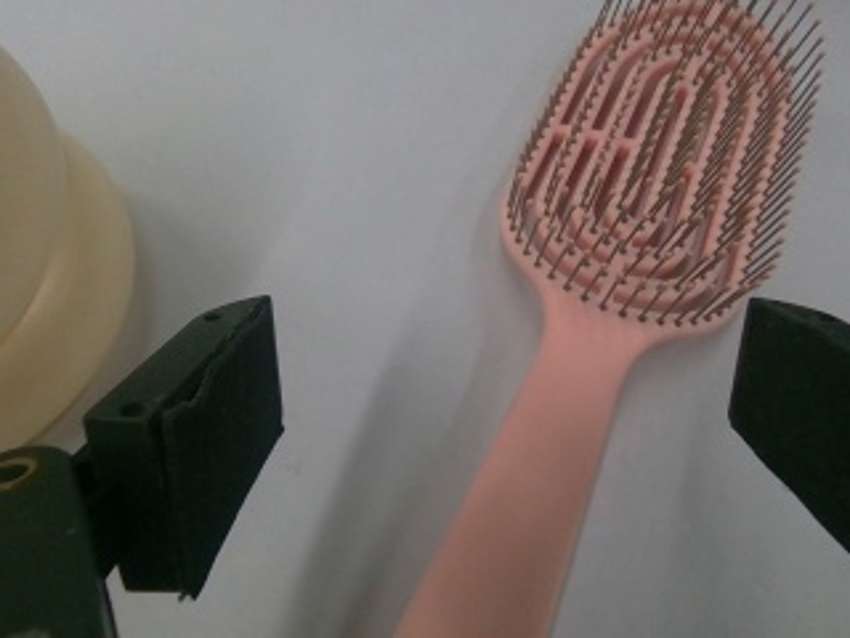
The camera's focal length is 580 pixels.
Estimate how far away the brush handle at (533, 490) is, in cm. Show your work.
Real span ≈ 2.3 cm
Edge pixels: (484, 467), (582, 514)
Apparent span = √((582 − 484)² + (514 − 467)²) = 109 px
Depth = focal length × real span / apparent span = 580 × 2.3 / 109 = 12.2 cm
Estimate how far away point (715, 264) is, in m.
0.16
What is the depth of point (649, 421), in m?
0.15
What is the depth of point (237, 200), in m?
0.17
